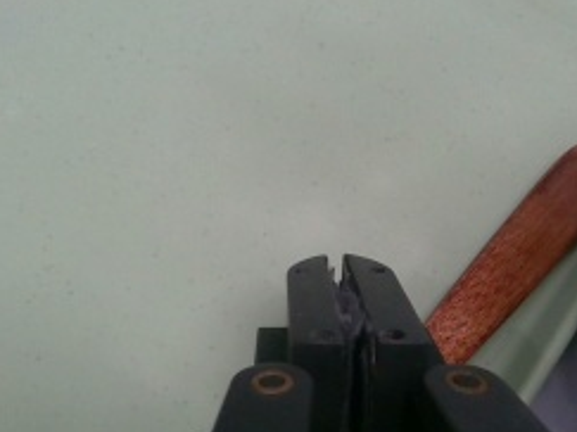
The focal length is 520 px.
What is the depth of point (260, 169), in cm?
13.8
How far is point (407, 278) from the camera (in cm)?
12.4
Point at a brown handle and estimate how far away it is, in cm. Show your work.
Location: (571, 200)
Endpoints: (499, 230), (545, 274)
Size in pixels = √((545 − 499)² + (274 − 230)²) = 64 px
Actual size ≈ 1.4 cm
Depth = focal length × actual size ÷ size in pixels = 520 × 1.4 ÷ 64 = 11.4 cm
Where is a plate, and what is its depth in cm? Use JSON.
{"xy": [79, 153], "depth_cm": 14.3}
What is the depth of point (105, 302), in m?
0.127
